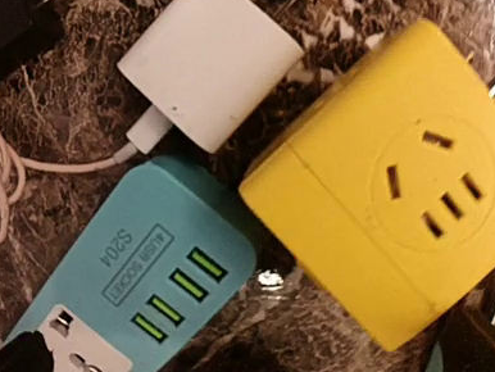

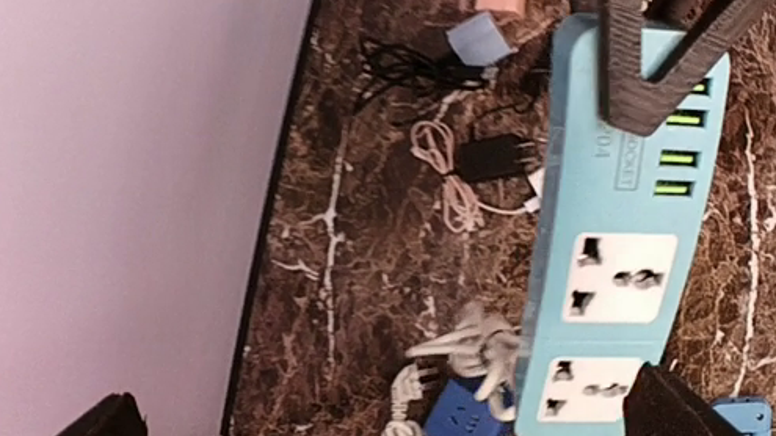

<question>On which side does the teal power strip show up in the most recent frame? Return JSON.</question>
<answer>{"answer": "right"}</answer>
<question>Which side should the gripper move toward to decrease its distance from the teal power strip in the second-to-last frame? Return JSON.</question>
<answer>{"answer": "left"}</answer>
